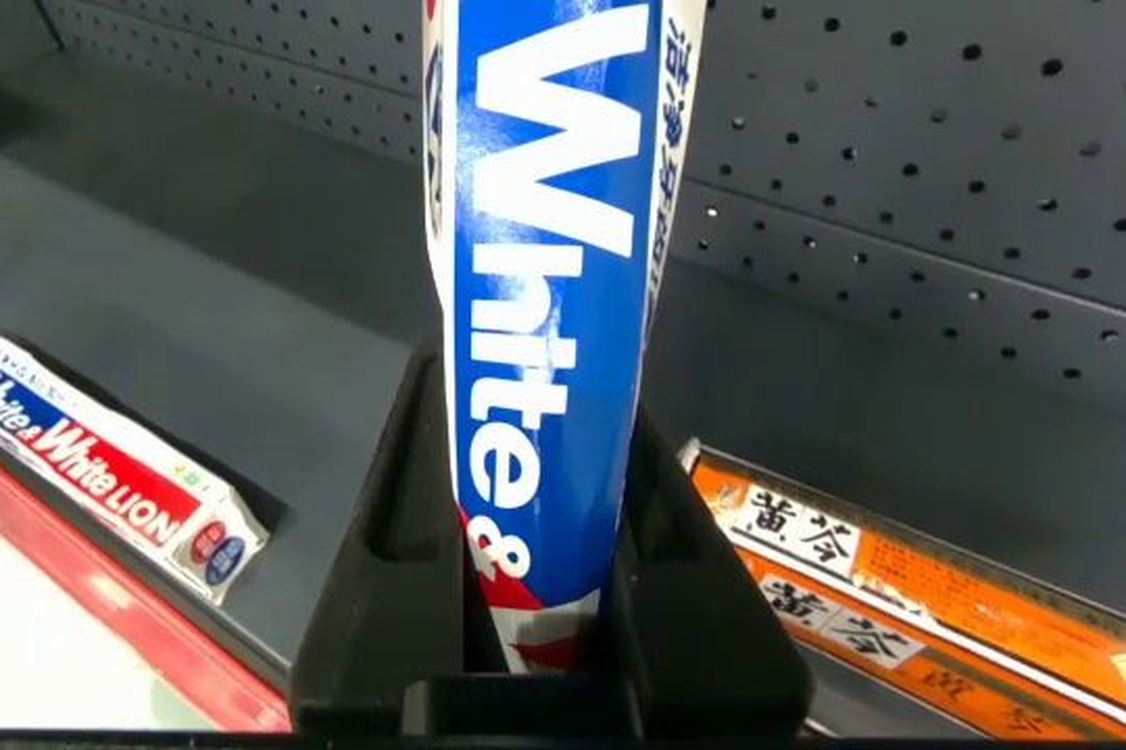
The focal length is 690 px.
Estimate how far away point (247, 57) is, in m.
0.449
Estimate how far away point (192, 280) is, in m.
0.381
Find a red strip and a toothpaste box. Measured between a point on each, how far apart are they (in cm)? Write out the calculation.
Red strip: at (238, 701), depth ≈ 26.2 cm
Toothpaste box: at (159, 498), depth ≈ 24.8 cm
Difference across the image ≈ 8.4 cm
Depth difference = 26.2 - 24.8 = 1.4 cm
Straight-line distance = sqrt(difference across the image^2 + depth difference^2) = sqrt(8.4^2 + 1.4^2) = 8.5 cm
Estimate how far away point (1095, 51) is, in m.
0.219
